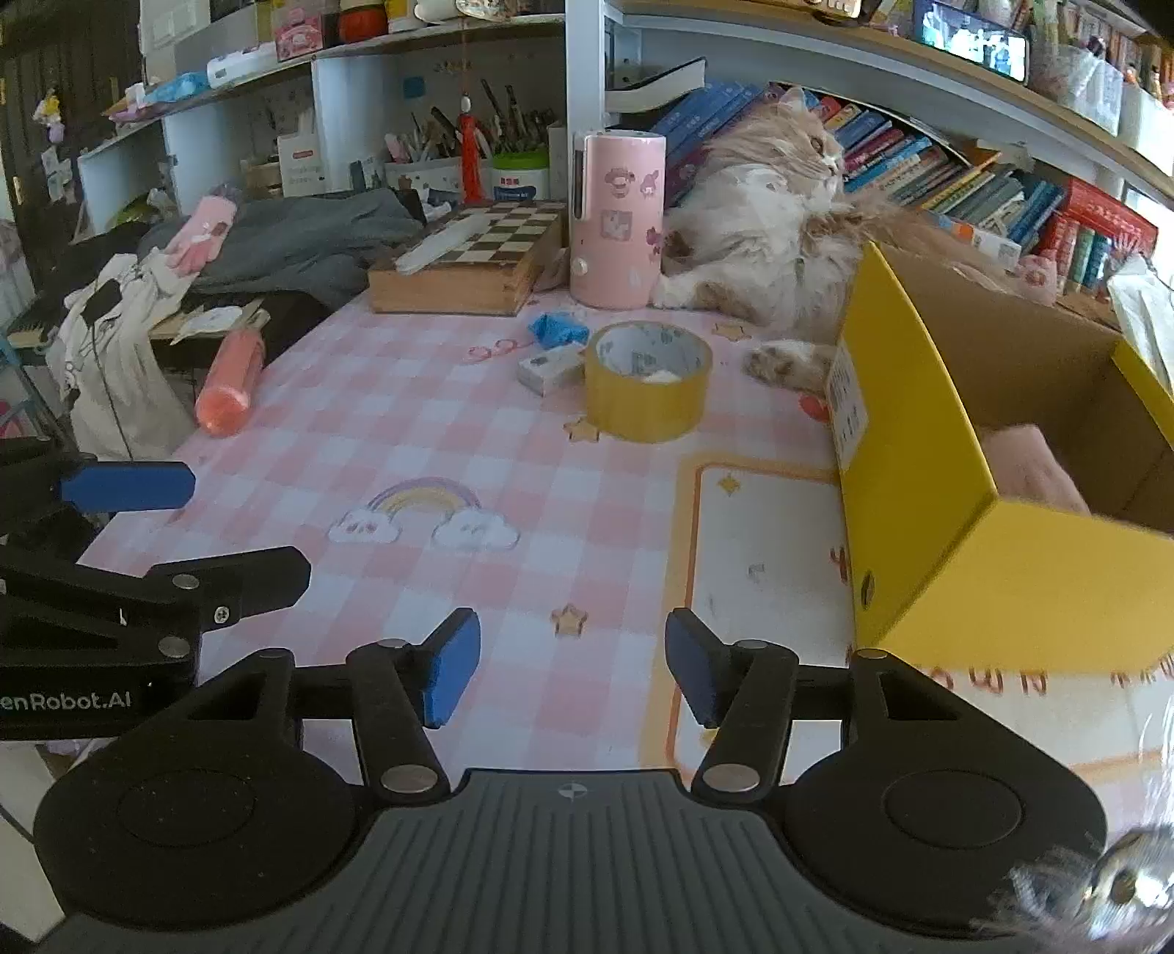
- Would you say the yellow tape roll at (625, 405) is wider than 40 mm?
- Yes.
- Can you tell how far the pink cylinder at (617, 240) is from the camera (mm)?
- 438 mm.
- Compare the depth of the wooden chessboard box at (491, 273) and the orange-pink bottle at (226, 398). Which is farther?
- The wooden chessboard box.
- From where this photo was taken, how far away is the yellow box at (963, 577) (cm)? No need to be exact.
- 16 cm.
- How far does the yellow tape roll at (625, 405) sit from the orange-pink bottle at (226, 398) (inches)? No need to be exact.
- 11 in.
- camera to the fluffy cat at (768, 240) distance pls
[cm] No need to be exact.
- 45 cm.
